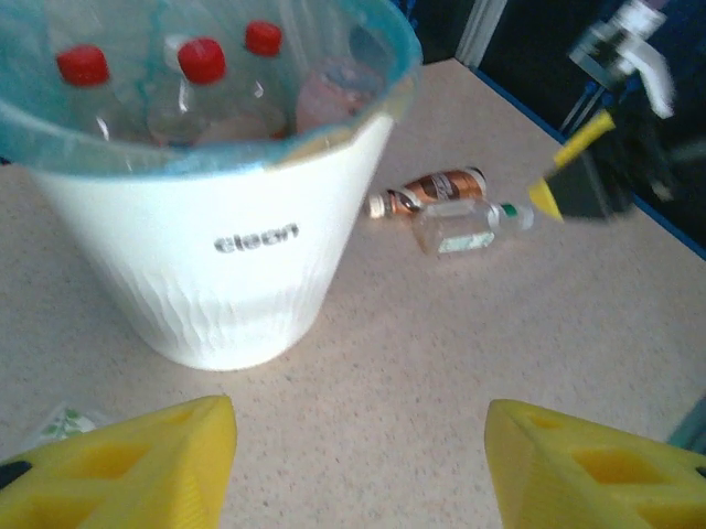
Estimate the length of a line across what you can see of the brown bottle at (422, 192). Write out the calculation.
Real size ≈ 16.6 cm
Endpoints: (367, 205), (485, 179)
Size in the image = sqrt((485 - 367)^2 + (205 - 179)^2) = 121 px
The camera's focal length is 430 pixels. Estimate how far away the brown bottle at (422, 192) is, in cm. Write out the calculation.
Depth = focal length * real size / size in the image = 430 * 16.6 / 121 = 59.0 cm
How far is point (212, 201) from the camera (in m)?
0.208
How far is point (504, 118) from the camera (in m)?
0.797
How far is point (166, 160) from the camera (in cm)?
18.5
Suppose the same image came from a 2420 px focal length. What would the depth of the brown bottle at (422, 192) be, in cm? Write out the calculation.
Depth = focal length * real size / size in the image = 2420 * 16.6 / 121 = 332.0 cm
